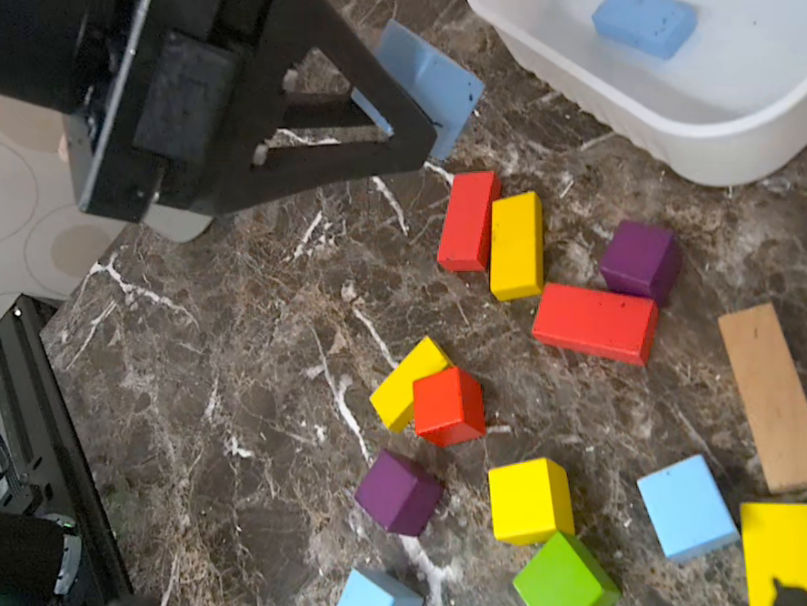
A string stretched from the blue cube at (682, 498) to the purple cube at (398, 494) would measure 0.14 m.
A gripper closing on the blue cube at (682, 498) needs an opening of about 0.03 m.
For the purple cube at (398, 494), the width is 0.04 m.
